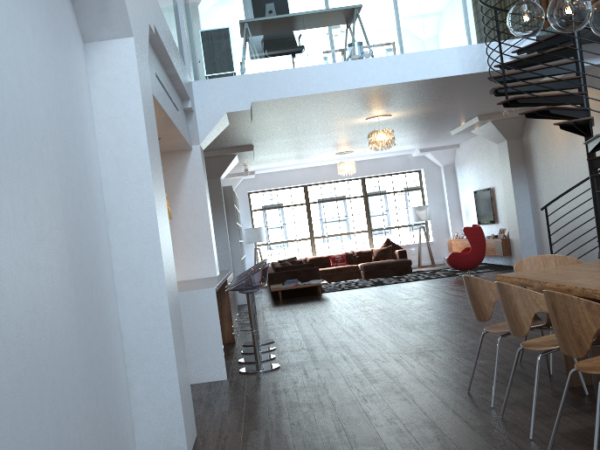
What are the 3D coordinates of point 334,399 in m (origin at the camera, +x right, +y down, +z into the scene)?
(0.25, 1.29, 5.74)

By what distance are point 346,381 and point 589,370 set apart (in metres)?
2.97

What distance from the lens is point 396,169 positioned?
68.0 ft

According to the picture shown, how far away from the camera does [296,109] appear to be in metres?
10.9

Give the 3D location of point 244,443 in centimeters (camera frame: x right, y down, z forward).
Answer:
(-35, 136, 479)

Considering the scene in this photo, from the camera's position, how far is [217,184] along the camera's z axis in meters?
15.0

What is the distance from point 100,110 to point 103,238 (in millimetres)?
780

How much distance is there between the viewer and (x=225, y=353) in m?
8.87

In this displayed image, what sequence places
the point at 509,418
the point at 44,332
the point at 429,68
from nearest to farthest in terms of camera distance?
the point at 44,332 < the point at 509,418 < the point at 429,68

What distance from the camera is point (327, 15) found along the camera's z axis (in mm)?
9947

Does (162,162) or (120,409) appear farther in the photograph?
(162,162)

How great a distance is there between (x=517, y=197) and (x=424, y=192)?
18.9 feet

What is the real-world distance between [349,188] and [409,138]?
4.42 meters

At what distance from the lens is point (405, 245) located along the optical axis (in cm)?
2065

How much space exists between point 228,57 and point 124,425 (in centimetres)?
647

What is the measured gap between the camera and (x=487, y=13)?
10.1 meters

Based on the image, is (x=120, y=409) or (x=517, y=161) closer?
(x=120, y=409)

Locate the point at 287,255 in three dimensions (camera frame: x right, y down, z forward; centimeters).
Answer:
(-34, 83, 2089)

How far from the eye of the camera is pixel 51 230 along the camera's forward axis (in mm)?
3301

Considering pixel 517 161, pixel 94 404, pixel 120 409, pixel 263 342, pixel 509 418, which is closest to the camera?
pixel 94 404

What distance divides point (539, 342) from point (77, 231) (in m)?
2.69

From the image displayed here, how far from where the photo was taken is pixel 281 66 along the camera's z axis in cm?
990

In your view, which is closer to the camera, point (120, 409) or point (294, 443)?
point (120, 409)
